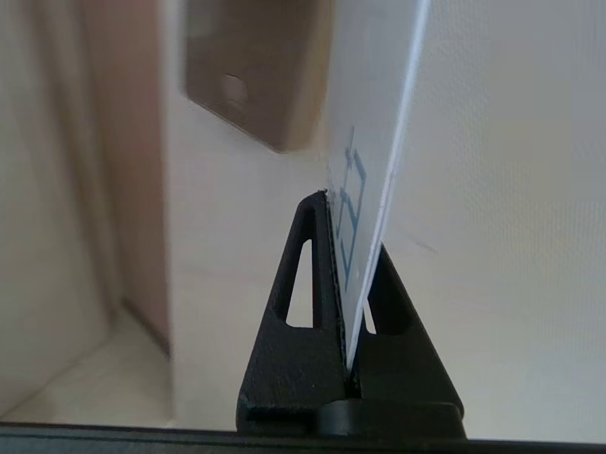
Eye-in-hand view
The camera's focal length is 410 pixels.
**How far away from the viewer does the spot at pixel x=442, y=319 sit?
A. 101 mm B. 364 mm C. 192 mm D. 53 mm**
C

**What's the depth to the spot at pixel x=132, y=207?
A. 201 mm B. 370 mm C. 680 mm D. 109 mm**
C

**What distance is the spot at pixel x=432, y=280 from the camera at?
A. 183 mm B. 104 mm**
A

**nearer the camera? the spot at pixel x=489, y=388 or the spot at pixel x=101, y=20
A. the spot at pixel x=489, y=388 B. the spot at pixel x=101, y=20**
A

